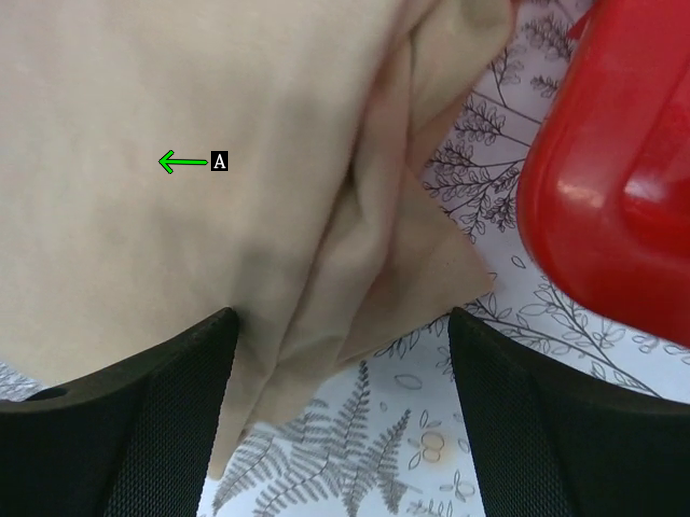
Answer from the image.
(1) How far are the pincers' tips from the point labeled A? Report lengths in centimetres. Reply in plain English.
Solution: The gap between the jaw tips and the point labeled A is about 7.9 centimeters.
